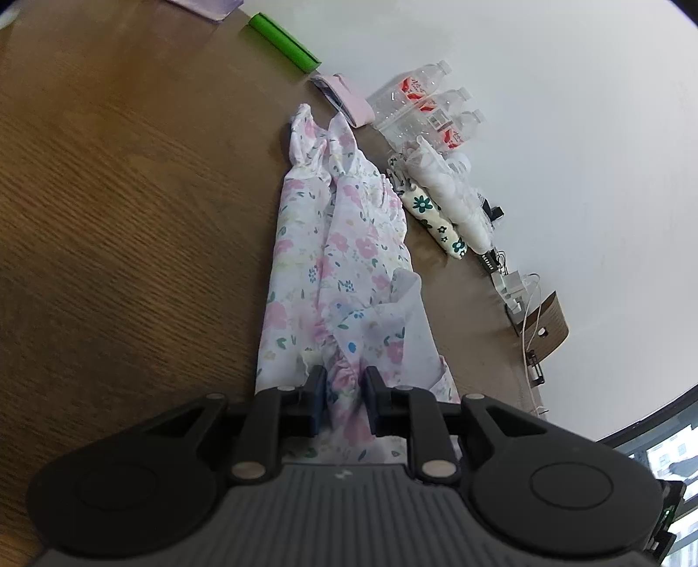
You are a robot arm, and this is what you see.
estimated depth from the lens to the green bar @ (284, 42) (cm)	42.5
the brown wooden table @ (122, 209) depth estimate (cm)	12.0
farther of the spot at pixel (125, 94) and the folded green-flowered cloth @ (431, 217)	folded green-flowered cloth @ (431, 217)
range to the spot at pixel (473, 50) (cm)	51.2
